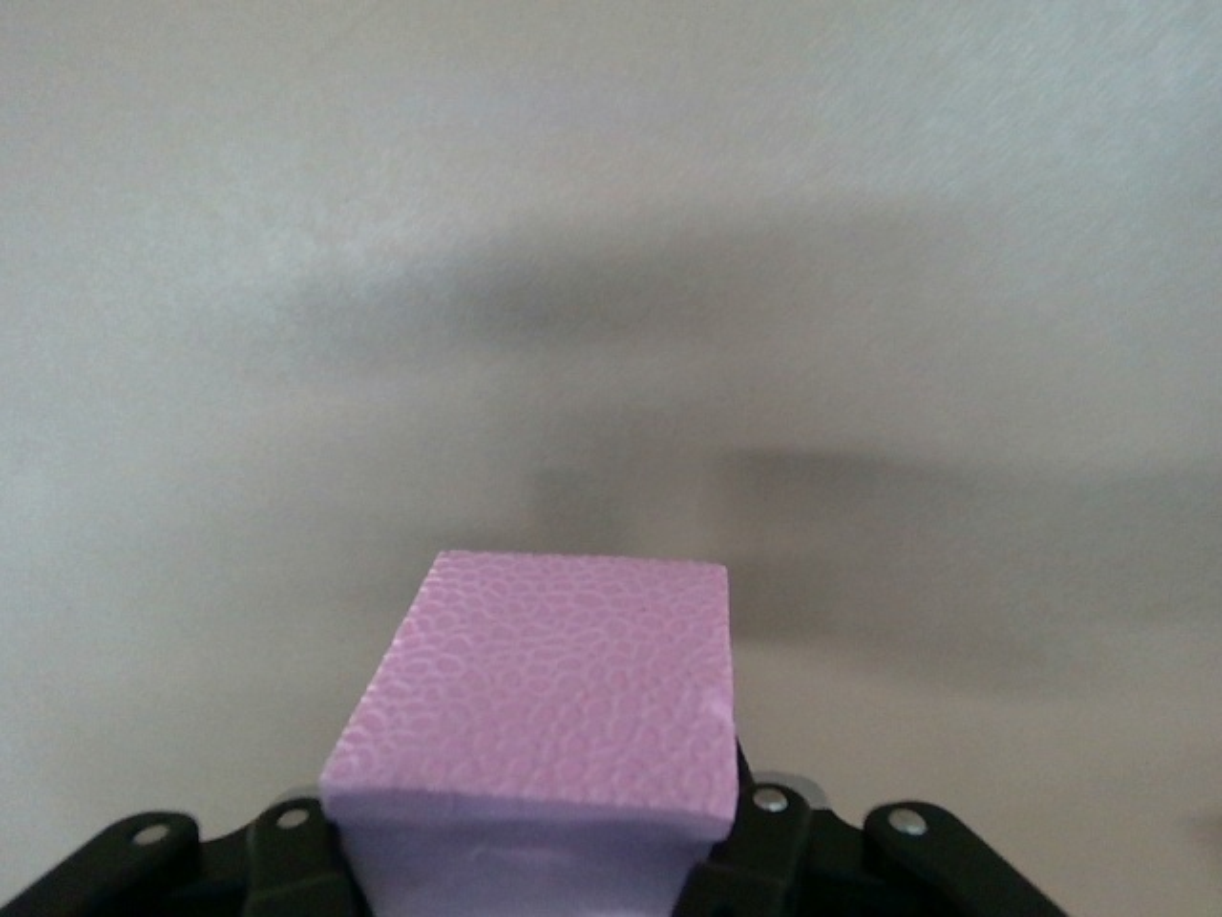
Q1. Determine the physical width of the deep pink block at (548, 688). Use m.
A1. Edge to edge, the deep pink block at (548, 688) spans 0.060m.

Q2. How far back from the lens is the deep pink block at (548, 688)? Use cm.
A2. From where the picture was taken, the deep pink block at (548, 688) is about 12.1cm away.

